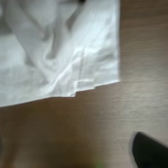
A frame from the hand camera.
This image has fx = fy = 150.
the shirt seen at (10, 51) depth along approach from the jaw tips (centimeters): 11.8
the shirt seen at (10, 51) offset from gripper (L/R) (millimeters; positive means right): -69
